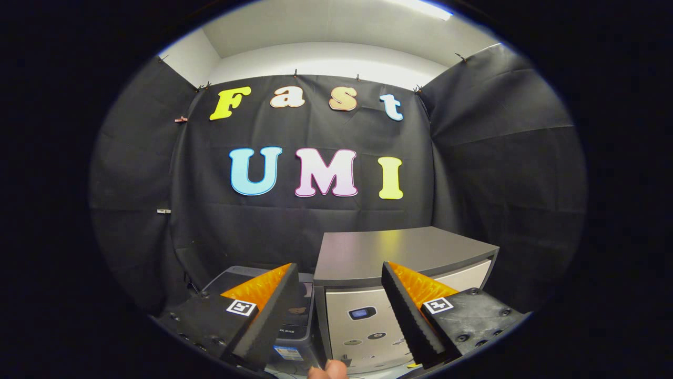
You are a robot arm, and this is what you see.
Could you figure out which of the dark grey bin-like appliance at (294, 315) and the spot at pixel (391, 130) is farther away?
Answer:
spot at pixel (391, 130)
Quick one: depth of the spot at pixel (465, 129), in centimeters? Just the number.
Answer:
70.8
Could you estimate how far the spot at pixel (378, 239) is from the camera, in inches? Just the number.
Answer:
18.0
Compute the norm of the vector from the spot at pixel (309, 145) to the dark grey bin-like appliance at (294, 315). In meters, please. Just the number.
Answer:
0.956
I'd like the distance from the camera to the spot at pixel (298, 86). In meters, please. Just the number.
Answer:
0.963
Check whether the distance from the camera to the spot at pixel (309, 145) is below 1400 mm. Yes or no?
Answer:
yes
